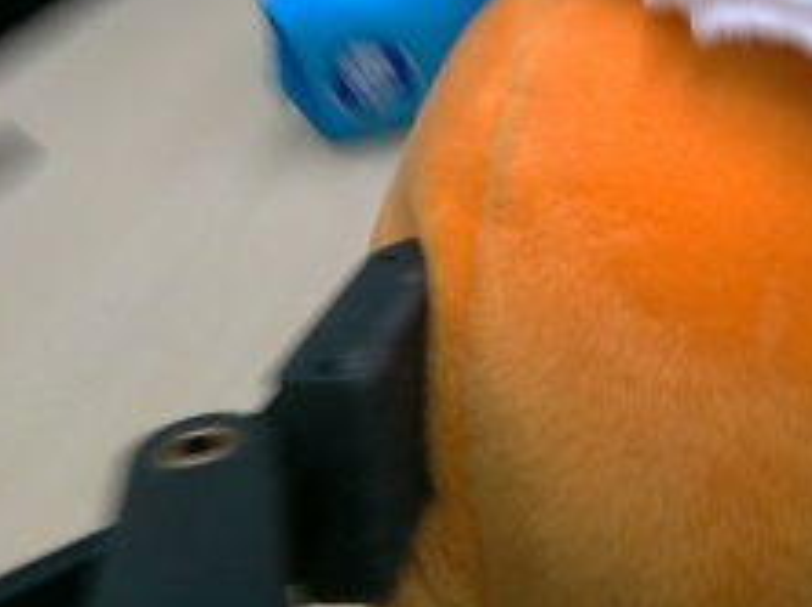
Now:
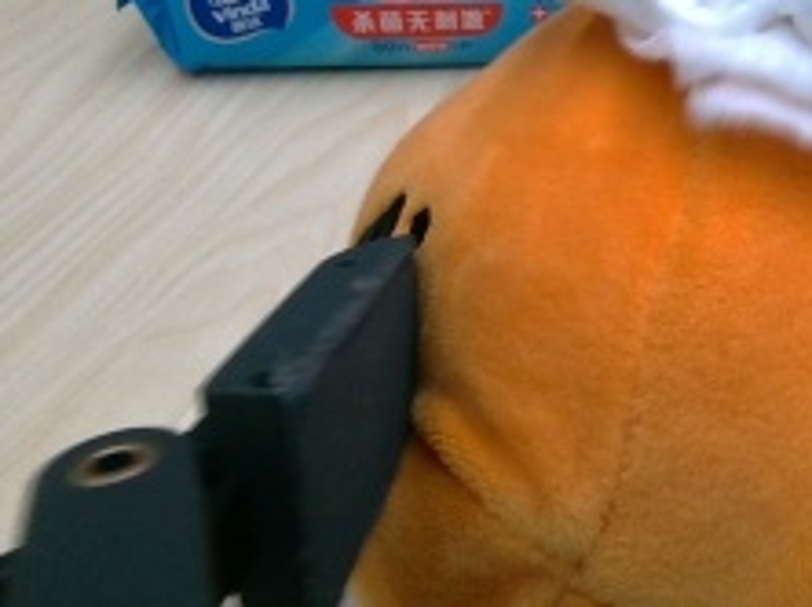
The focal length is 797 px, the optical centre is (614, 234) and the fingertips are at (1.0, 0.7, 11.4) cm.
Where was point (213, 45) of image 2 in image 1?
[355, 117]
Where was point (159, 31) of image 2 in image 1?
[304, 109]
